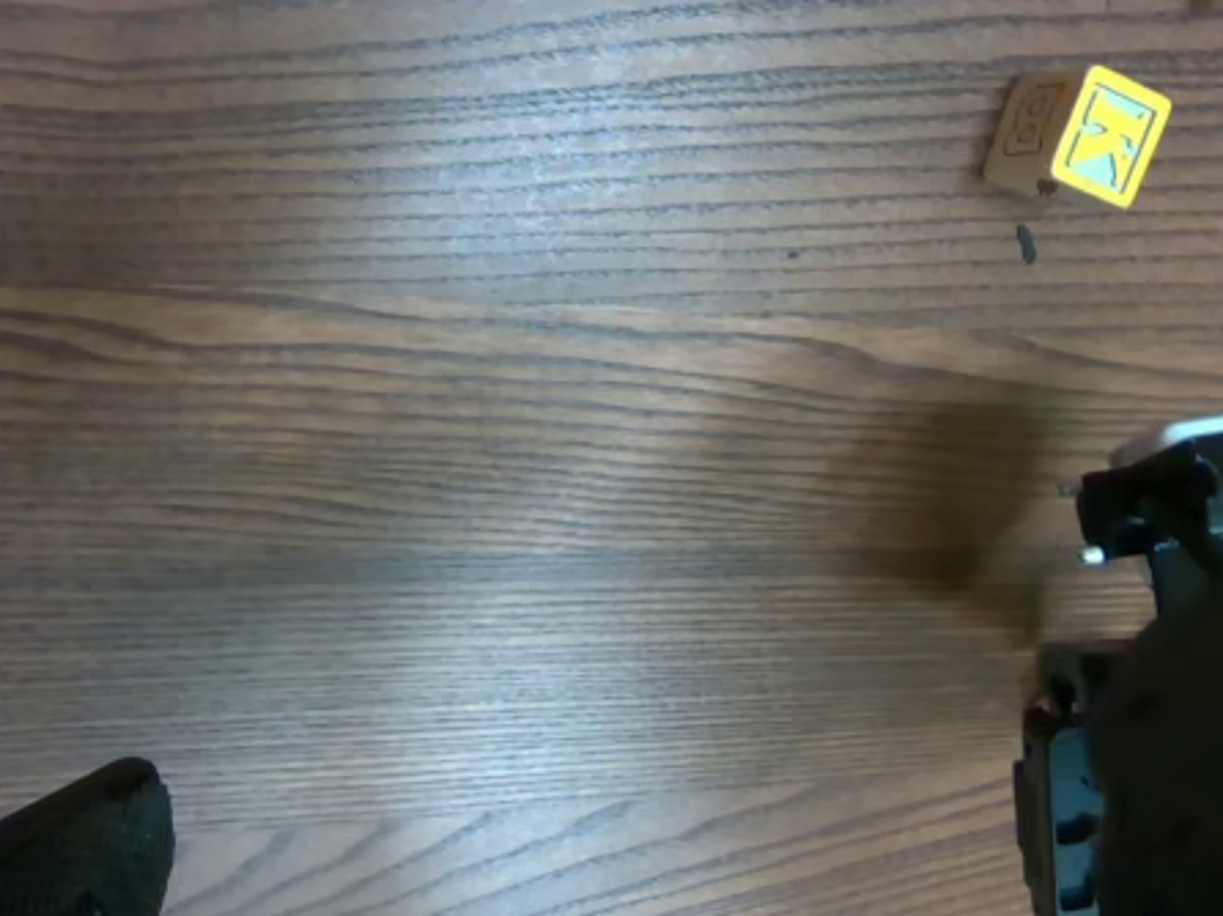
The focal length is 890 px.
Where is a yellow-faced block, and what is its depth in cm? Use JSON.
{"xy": [1084, 122], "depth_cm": 23.4}
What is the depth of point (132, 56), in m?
0.203
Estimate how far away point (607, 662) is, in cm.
28.5
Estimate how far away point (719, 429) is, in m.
0.269
